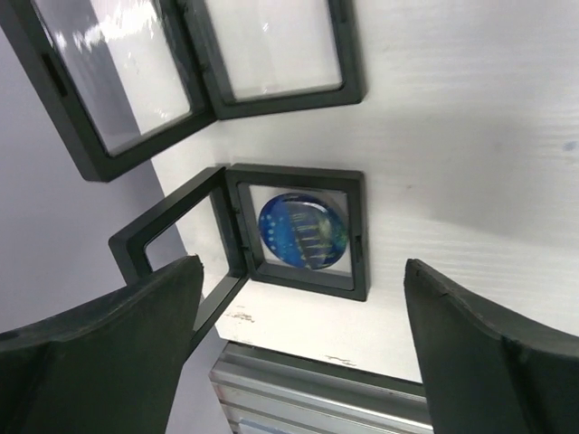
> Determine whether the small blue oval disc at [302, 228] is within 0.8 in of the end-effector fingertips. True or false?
false
